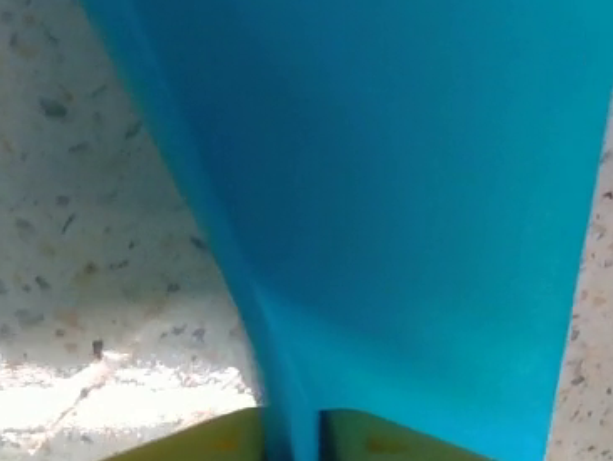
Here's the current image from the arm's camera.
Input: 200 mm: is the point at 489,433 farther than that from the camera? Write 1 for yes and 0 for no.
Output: 0
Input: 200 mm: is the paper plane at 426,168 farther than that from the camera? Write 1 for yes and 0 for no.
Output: 0
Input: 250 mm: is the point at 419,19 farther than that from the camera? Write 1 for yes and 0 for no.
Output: 0
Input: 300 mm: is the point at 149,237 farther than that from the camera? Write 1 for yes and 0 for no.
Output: 0
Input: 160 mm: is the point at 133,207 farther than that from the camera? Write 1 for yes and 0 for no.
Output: 0
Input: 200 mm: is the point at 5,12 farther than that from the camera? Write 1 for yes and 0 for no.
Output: 0
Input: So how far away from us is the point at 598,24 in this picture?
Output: 124 mm
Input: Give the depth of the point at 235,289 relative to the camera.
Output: 119 mm
